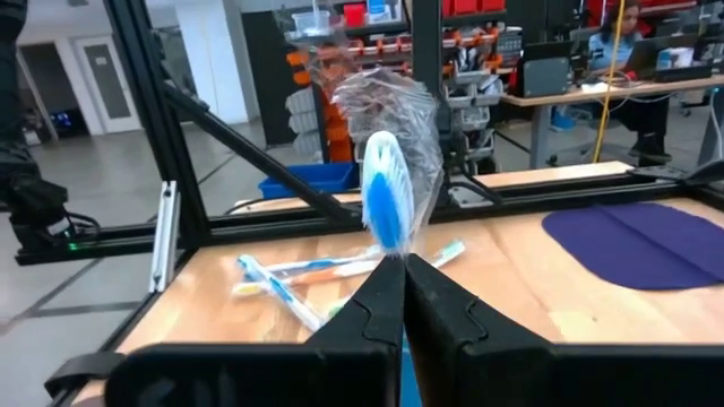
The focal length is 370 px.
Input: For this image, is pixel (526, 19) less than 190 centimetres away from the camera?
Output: No
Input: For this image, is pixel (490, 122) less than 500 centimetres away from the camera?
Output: Yes
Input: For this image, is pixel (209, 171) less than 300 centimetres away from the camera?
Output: No
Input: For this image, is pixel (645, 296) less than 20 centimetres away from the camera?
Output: No
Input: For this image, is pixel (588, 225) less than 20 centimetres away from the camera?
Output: No
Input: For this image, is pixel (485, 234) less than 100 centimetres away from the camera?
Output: Yes
